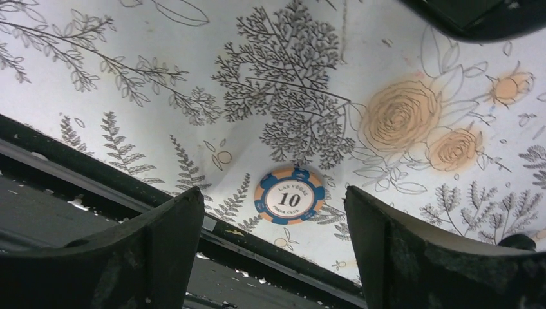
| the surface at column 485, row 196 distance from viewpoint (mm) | 174 |
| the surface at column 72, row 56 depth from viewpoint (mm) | 112 |
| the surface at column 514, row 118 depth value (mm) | 145 |
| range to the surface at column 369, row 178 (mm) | 159 |
